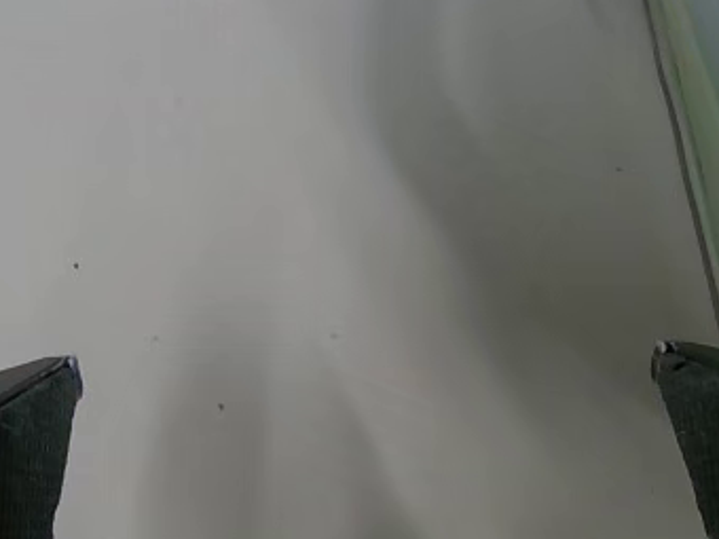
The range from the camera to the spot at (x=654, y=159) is 0.202 m.
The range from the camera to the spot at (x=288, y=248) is 0.170 m.
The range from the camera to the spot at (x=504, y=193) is 0.192 m.
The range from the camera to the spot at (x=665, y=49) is 0.217 m.
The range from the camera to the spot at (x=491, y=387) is 0.164 m.
